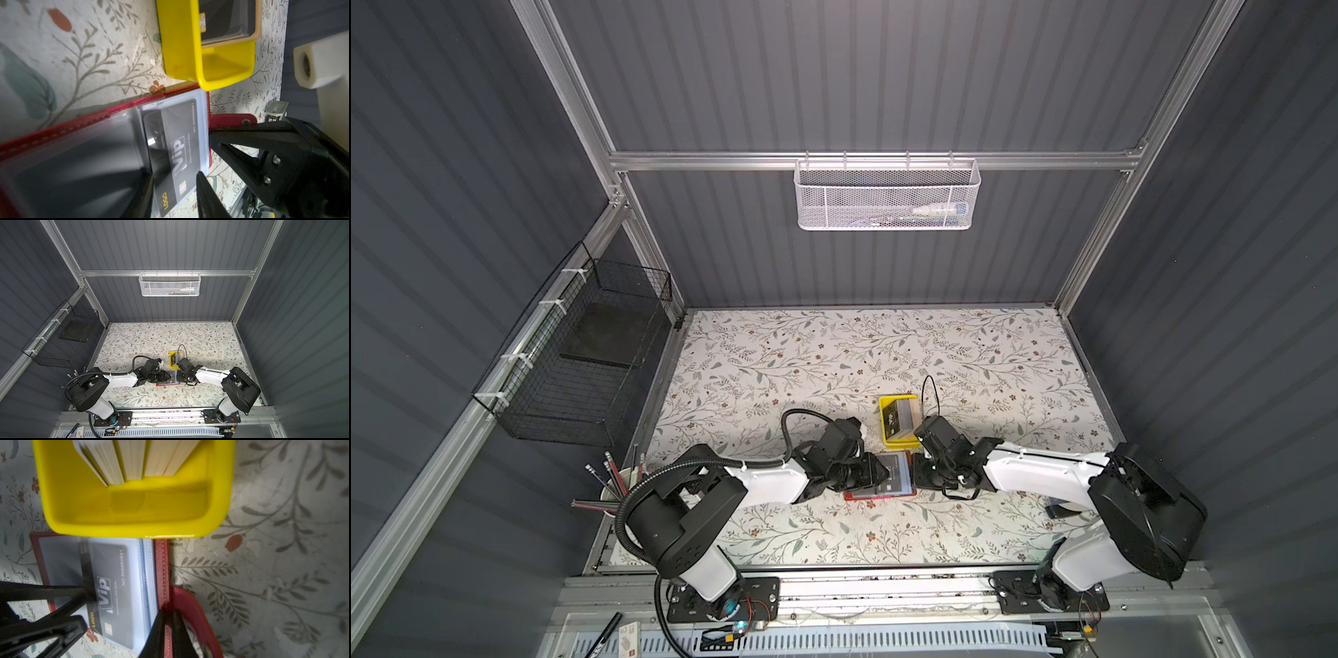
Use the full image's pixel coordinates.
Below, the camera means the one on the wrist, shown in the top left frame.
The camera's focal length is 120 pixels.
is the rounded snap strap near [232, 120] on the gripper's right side Yes
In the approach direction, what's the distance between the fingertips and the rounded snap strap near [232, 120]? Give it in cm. About 6.1 centimeters
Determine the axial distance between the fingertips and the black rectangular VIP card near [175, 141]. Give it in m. About 0.019 meters
